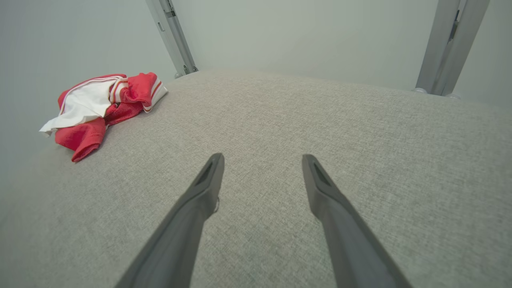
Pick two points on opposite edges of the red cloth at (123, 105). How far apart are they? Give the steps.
Physical span ≈ 16.1 cm
Edges: (67, 147), (155, 82)
Apparent span = √((155 − 67)² + (147 − 82)²) = 109 px
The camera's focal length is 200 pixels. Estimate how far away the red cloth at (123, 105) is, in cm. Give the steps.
Distance = focal length × physical span ÷ apparent span = 200 × 16.1 ÷ 109 = 29.5 cm
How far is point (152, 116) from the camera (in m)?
0.315
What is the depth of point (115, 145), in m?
0.270
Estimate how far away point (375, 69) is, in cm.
49.8
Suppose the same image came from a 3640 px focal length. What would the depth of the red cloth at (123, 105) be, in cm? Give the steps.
Distance = focal length × physical span ÷ apparent span = 3640 × 16.1 ÷ 109 = 537.7 cm
